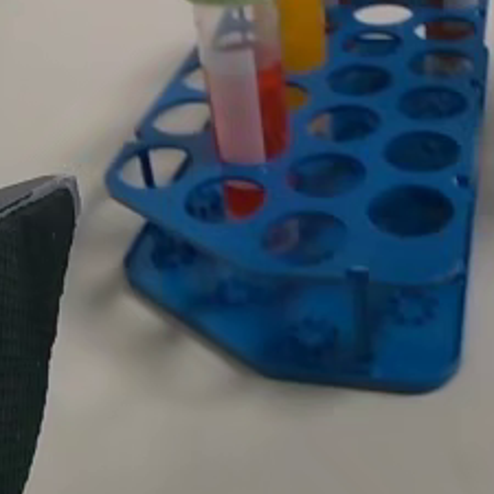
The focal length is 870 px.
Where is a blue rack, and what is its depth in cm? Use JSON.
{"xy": [354, 216], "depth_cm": 27.4}
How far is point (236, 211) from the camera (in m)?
0.303
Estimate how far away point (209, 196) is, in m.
0.304
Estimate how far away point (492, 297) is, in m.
0.297
